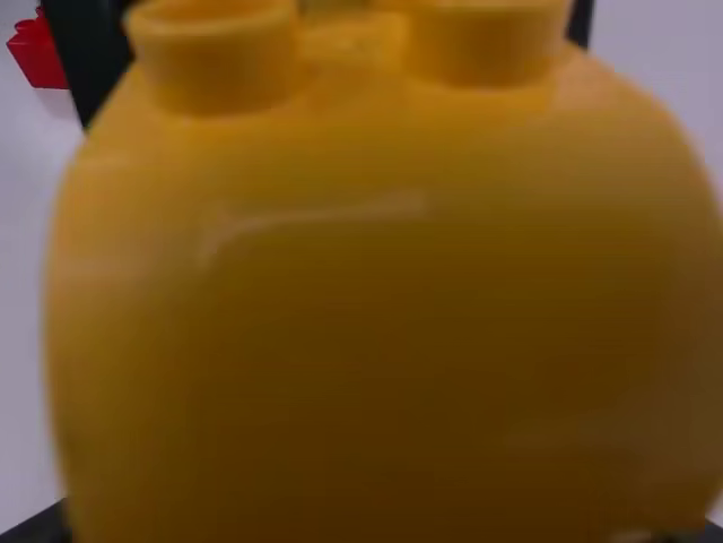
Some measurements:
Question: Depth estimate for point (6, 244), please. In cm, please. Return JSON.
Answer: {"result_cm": 14.1}

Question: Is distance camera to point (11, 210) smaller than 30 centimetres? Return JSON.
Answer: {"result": true}

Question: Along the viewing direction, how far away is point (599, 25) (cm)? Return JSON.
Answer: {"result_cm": 23.9}

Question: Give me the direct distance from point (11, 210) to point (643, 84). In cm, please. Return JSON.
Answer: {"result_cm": 26.1}

